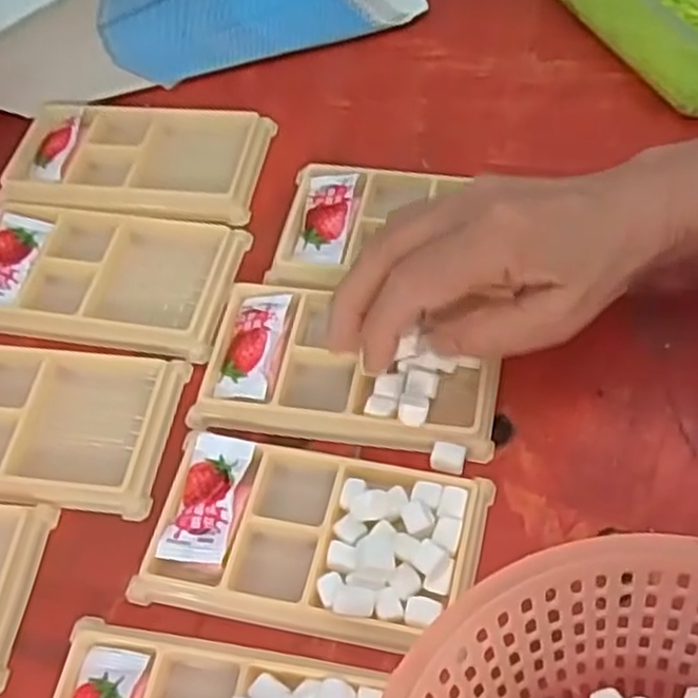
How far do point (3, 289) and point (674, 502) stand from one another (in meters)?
0.332

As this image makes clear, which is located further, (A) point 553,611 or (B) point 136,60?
(B) point 136,60

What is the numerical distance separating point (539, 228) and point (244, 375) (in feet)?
0.483

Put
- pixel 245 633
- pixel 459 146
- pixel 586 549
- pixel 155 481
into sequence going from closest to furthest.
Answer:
pixel 586 549
pixel 245 633
pixel 155 481
pixel 459 146

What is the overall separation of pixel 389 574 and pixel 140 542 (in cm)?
11.0

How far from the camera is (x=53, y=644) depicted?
0.304 meters

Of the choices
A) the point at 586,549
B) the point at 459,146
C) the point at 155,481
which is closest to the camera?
the point at 586,549

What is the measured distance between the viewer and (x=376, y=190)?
16.76 inches

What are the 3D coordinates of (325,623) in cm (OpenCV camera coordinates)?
(-0.9, 10.9, 29.2)

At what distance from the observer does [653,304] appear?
1.222ft

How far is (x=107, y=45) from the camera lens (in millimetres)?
476

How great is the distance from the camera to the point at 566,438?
0.334 meters

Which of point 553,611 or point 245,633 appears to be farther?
point 245,633

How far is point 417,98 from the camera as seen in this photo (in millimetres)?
470

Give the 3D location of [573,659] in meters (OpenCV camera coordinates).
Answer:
(0.081, 0.113, 0.261)

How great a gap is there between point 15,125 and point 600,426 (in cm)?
37.6

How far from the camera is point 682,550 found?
238 millimetres

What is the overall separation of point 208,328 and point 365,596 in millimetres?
164

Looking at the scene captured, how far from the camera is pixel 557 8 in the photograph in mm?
497

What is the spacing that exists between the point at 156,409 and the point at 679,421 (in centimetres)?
23.7

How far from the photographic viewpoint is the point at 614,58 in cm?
46.8

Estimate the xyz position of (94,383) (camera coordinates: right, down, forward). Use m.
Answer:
(-0.119, 0.019, 0.378)

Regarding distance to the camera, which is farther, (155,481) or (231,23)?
(231,23)
